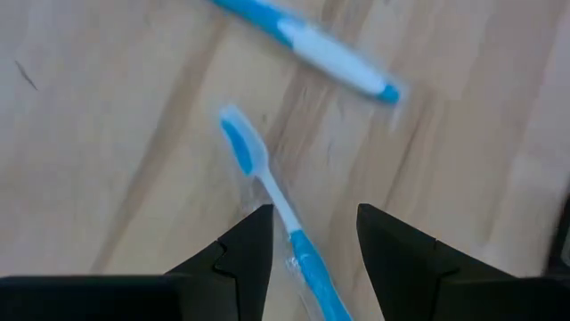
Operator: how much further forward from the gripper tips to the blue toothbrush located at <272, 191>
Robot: 1 in
